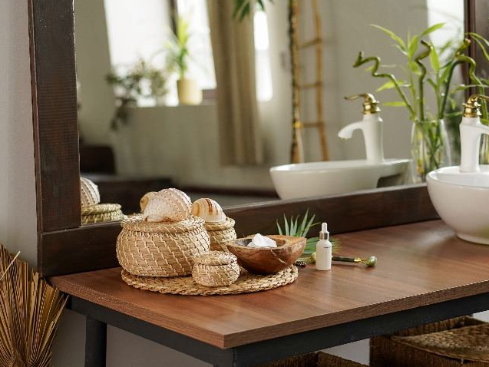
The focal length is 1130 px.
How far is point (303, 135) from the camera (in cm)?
276.8
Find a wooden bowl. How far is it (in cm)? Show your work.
Position in the image: (267, 254)
Opposite edges: (228, 249), (302, 250)
Span in the image = √((302 - 228)² + (250 - 249)²) = 74 px
True span ≈ 14.9 cm
Distance from the camera = focal length × true span / span in the image = 1130 × 14.9 / 74 = 227.5 cm
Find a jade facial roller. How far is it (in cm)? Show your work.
Position in the image: (351, 259)
Opposite edges: (309, 257), (376, 262)
Span in the image = √((376 - 309)² + (262 - 257)²) = 67 px
True span ≈ 14.2 cm
Distance from the camera = focal length × true span / span in the image = 1130 × 14.2 / 67 = 239.5 cm
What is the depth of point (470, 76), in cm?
309.8
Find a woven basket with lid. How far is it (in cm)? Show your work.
Position in the image: (160, 246)
Opposite edges: (116, 250), (209, 242)
Span in the image = √((209 - 116)² + (250 - 242)²) = 93 px
True span ≈ 18.5 cm
Distance from the camera = focal length × true span / span in the image = 1130 × 18.5 / 93 = 224.8 cm
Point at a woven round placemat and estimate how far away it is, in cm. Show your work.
Position in the image: (199, 289)
Opposite edges: (122, 279), (296, 278)
Span in the image = √((296 - 122)² + (279 - 278)²) = 174 px
True span ≈ 34.0 cm
Distance from the camera = focal length × true span / span in the image = 1130 × 34.0 / 174 = 220.8 cm
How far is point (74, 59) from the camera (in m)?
2.34
